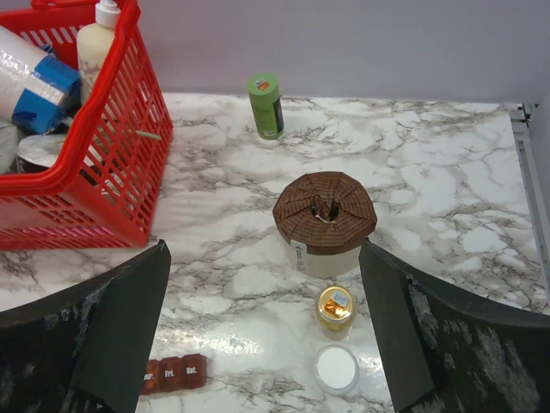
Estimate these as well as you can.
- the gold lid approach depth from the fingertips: 75 mm
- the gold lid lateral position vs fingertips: right 70 mm
